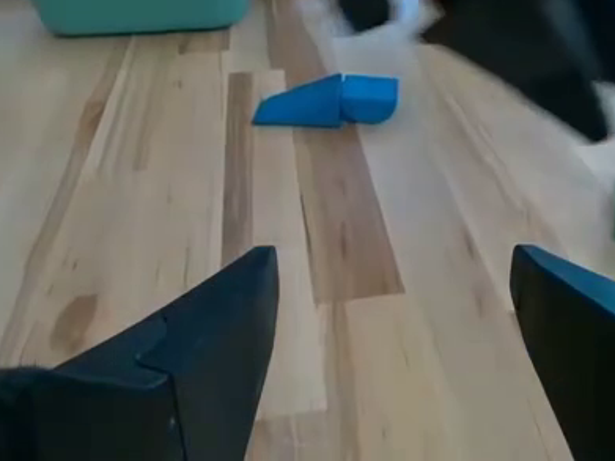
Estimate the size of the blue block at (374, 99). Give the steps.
Physical size ≈ 3.6 cm
Opposite edges: (342, 99), (397, 99)
Size in pixels = 397 - 342 = 55 px
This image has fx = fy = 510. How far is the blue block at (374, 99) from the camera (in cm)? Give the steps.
Distance from the camera = focal length × physical size / size in pixels = 510 × 3.6 / 55 = 33.4 cm
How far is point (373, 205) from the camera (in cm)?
28.9
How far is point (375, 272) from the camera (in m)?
0.253
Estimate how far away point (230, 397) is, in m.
0.078
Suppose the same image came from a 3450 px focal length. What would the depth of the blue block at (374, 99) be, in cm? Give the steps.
Distance from the camera = focal length × physical size / size in pixels = 3450 × 3.6 / 55 = 225.8 cm
